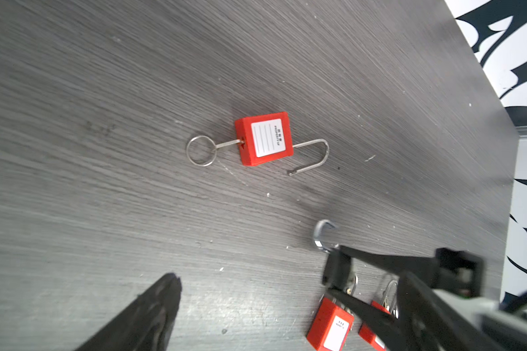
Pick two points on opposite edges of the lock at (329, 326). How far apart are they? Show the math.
Real size: about 4.3 cm
Opposite edges: (313, 320), (347, 334)
Size in the image = sqrt((347 - 313)^2 + (334 - 320)^2) = 37 px
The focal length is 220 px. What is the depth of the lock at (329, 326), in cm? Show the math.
Distance from the camera = focal length * real size / size in the image = 220 * 4.3 / 37 = 25.6 cm
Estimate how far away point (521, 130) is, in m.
0.74
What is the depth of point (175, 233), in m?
0.18
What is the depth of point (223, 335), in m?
0.20
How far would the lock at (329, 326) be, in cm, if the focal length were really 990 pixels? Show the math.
Distance from the camera = focal length * real size / size in the image = 990 * 4.3 / 37 = 115.1 cm
